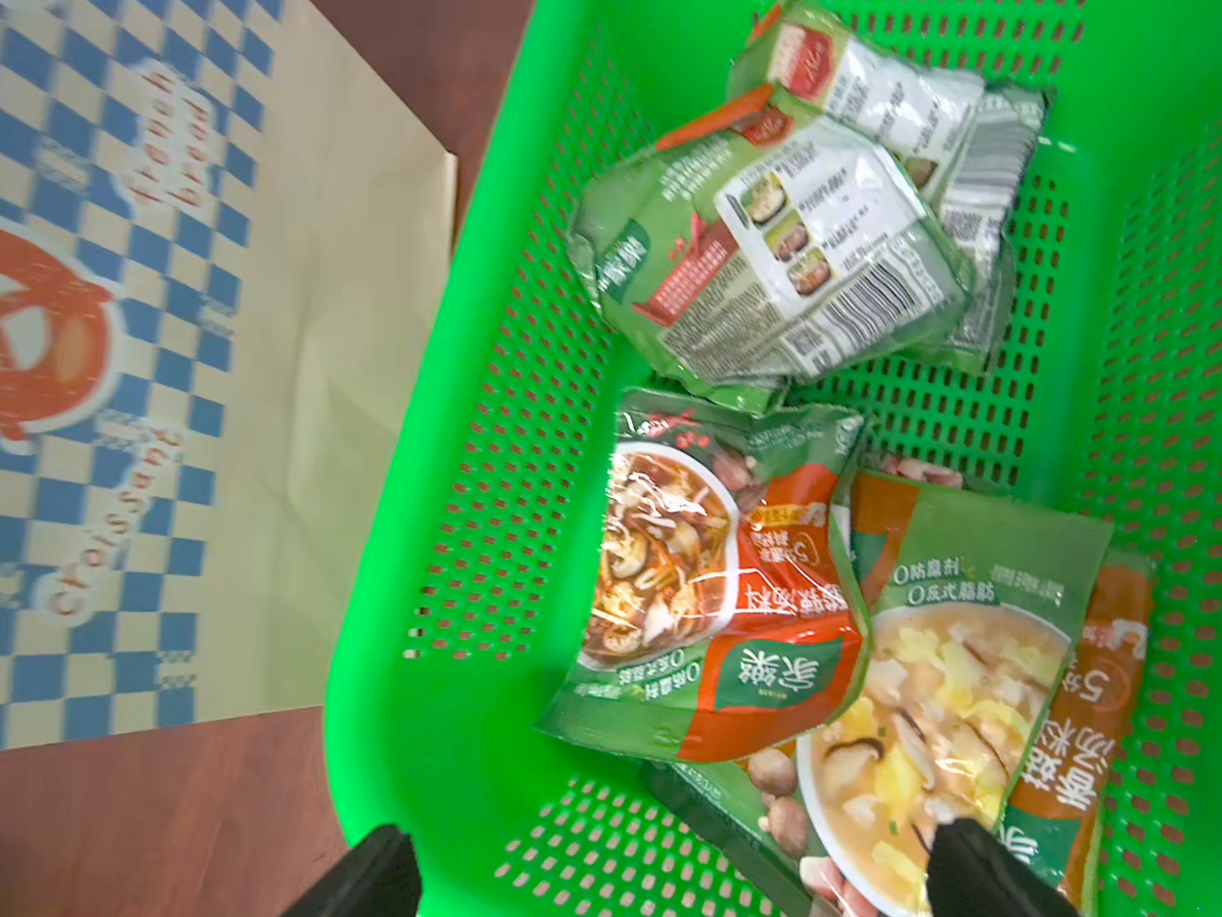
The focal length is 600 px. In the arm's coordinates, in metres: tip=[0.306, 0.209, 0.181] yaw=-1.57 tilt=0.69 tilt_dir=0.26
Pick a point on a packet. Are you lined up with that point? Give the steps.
Packet: at (720, 660)
Where the gripper would land if lowered vertically: (750, 746)
Error right in the picture ≈ -0.011 m
Error up in the picture ≈ 0.028 m
Picture right, in the arm's axes = (cos(yaw), sin(yaw)) = (cos(-1.57), sin(-1.57)) = (0.001, -1.000)
Picture up, in the arm's axes = (-sin(yaw), cos(yaw)) = (1.000, 0.001)
Move = error right * picture right + error up * picture up = -0.011 * (0.001, -1.000) + 0.028 * (1.000, 0.001) = (0.028, 0.011) m
New position = tip + move = (0.306, 0.209) + (0.028, 0.011) = (0.334, 0.220) m
Distance to move = sqrt(0.028^2 + 0.011^2) = 0.030 m
Lined up (within 0.02 m)? 0.030 >= 0.02, so no
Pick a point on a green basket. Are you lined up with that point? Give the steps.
Green basket: at (1168, 406)
Where the gripper would land if lowered vertically: (750, 746)
Error right in the picture ≈ 0.138 m
Error up in the picture ≈ 0.105 m
Picture right, in the arm's axes = (cos(yaw), sin(yaw)) = (cos(-1.57), sin(-1.57)) = (0.001, -1.000)
Picture up, in the arm's axes = (-sin(yaw), cos(yaw)) = (1.000, 0.001)
Move = error right * picture right + error up * picture up = 0.138 * (0.001, -1.000) + 0.105 * (1.000, 0.001) = (0.105, -0.138) m
New position = tip + move = (0.306, 0.209) + (0.105, -0.138) = (0.411, 0.071) m
Distance to move = sqrt(0.105^2 + (-0.138)^2) = 0.173 m
Lined up (within 0.02 m)? 0.173 >= 0.02, so no
